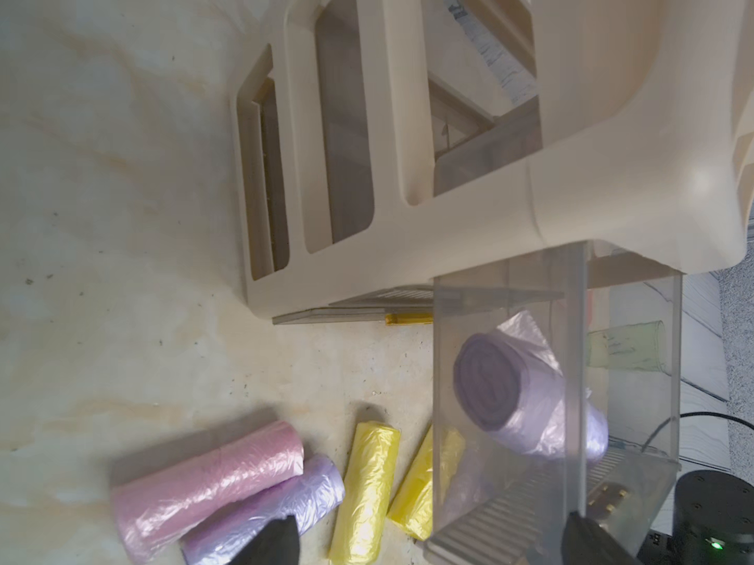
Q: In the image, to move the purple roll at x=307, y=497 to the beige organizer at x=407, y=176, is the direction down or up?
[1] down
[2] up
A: [2] up
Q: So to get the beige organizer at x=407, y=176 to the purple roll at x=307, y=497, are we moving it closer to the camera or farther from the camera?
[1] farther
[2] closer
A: [1] farther
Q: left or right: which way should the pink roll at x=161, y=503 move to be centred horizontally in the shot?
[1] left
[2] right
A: [2] right
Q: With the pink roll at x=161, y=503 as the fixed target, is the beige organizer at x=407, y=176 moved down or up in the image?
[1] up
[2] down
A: [2] down
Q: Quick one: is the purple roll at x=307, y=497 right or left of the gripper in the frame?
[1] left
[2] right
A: [1] left
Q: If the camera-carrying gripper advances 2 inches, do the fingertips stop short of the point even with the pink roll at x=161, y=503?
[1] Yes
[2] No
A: [1] Yes
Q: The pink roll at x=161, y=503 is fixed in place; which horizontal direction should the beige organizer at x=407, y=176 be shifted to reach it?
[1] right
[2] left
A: [2] left
